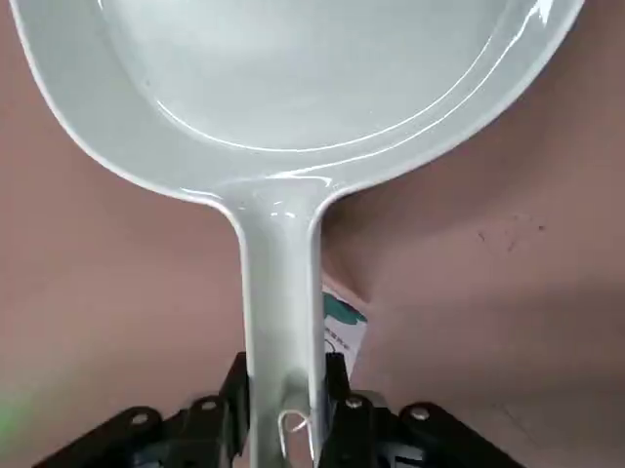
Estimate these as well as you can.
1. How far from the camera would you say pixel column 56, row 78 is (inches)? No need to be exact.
The camera is 6 inches from pixel column 56, row 78.
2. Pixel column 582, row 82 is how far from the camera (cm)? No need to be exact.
Pixel column 582, row 82 sits about 17 centimetres away.
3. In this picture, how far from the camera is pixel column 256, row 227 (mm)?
Estimated at 140 millimetres.
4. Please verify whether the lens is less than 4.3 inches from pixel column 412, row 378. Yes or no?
No
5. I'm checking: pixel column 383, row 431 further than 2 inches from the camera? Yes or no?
Yes
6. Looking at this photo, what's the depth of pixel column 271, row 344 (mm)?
Roughly 136 millimetres.
